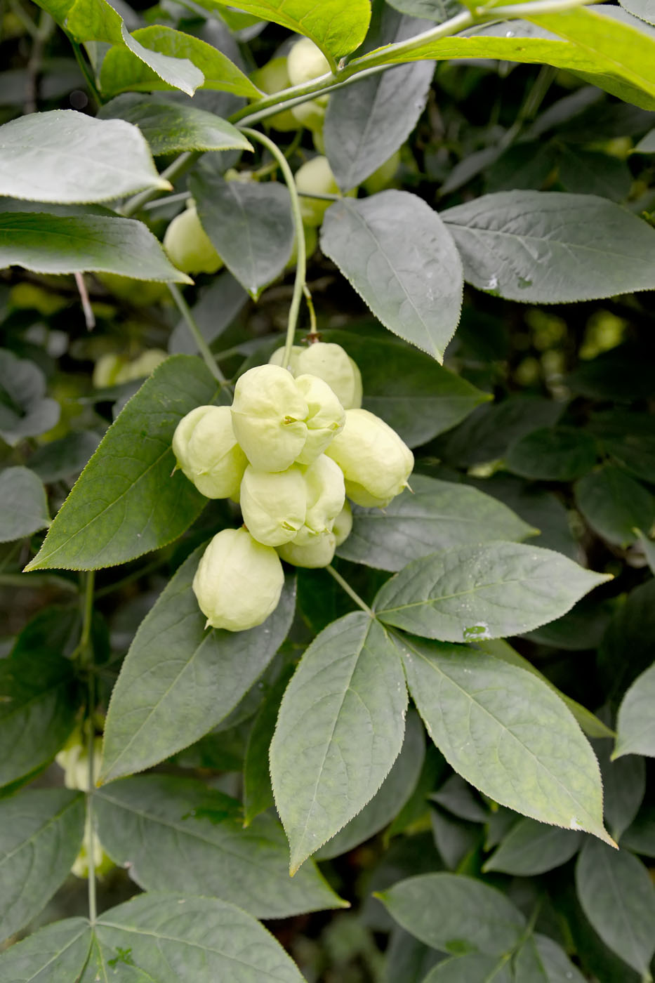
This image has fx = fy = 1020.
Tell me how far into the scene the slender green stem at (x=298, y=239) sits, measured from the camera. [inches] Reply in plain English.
Seen from the camera, the slender green stem at (x=298, y=239) lies at a depth of 12.2 in.
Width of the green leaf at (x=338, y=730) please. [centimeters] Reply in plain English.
The real width of the green leaf at (x=338, y=730) is roughly 3.4 cm.
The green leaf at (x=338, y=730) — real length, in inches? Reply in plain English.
In real life, the green leaf at (x=338, y=730) is about 2.9 in long.
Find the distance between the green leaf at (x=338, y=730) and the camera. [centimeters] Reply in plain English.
The green leaf at (x=338, y=730) has a depth from the camera of 28.1 cm.
